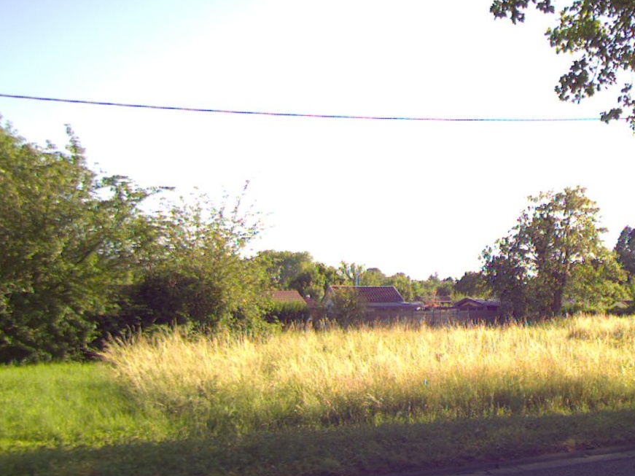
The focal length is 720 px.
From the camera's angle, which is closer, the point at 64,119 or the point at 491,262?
the point at 64,119

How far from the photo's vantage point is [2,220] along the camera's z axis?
96.5ft

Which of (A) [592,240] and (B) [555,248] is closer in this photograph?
(B) [555,248]

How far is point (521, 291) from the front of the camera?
54.8 m

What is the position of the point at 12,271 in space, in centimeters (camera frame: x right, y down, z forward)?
(-1093, 127, 2881)

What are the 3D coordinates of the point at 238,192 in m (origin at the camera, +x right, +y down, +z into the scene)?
(-3.57, -2.05, 35.42)

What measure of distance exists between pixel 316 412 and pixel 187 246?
20.8 m

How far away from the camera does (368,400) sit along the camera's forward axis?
15.0 meters

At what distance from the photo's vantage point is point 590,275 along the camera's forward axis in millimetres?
56889

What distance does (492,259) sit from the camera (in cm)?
5357

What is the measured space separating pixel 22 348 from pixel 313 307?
2098 centimetres

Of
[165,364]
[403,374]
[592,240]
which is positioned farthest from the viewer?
[592,240]

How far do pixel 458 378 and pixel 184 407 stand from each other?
5.99 meters

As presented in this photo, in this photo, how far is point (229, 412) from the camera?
47.5 ft

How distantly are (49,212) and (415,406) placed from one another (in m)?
17.1

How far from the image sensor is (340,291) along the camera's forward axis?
45.2 metres

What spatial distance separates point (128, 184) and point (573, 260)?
35.2 m

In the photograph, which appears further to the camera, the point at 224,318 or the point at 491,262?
the point at 491,262

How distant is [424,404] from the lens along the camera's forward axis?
15049 mm

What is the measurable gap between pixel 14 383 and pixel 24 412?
129 inches

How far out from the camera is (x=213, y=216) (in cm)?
3553

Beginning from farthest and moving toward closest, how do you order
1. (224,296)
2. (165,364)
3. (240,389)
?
(224,296), (165,364), (240,389)

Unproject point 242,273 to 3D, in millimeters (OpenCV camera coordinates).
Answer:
(-3699, 1814, 38129)
